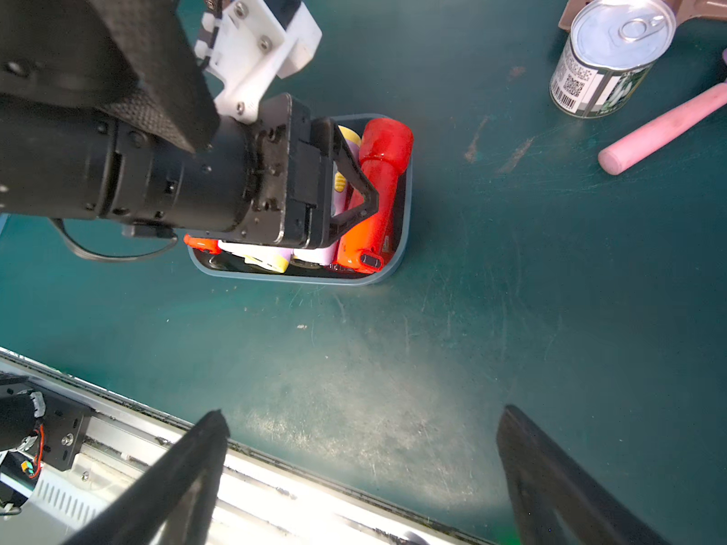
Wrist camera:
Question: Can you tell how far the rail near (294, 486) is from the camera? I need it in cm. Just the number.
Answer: 31.5

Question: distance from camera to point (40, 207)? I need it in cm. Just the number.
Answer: 10.3

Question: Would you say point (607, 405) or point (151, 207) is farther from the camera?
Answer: point (607, 405)

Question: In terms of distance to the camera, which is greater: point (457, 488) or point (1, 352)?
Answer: point (1, 352)

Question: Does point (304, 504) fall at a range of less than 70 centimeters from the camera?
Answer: yes

